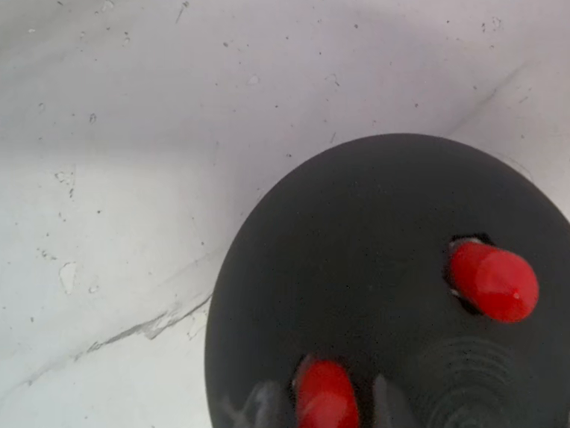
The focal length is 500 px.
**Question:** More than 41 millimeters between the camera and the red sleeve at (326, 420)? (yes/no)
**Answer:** yes

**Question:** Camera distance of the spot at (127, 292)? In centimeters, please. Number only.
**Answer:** 22.3

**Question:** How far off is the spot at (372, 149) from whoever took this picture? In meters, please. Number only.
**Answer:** 0.135

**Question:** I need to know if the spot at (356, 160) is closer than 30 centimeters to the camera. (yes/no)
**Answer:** yes

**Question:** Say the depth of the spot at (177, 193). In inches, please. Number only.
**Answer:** 8.6

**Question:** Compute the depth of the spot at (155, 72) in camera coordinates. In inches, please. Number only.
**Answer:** 8.5

